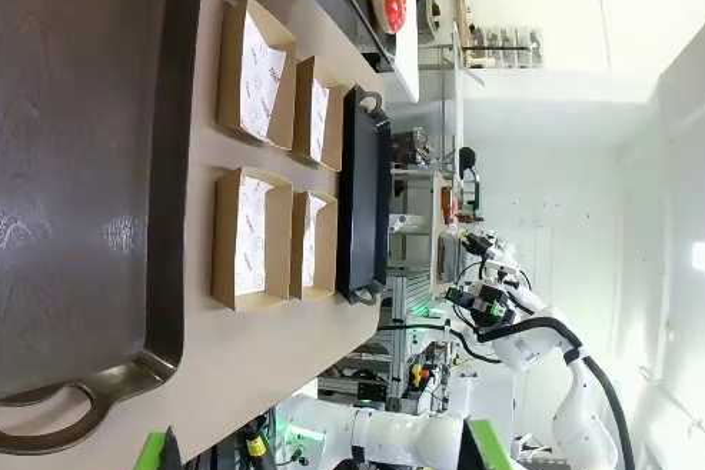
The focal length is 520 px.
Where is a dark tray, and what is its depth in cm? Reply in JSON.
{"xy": [373, 172], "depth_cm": 107.6}
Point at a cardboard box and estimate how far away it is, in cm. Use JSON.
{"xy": [233, 215], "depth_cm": 49.6}
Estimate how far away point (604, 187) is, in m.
4.10
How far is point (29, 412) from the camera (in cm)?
29.4
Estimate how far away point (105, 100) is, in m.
0.35
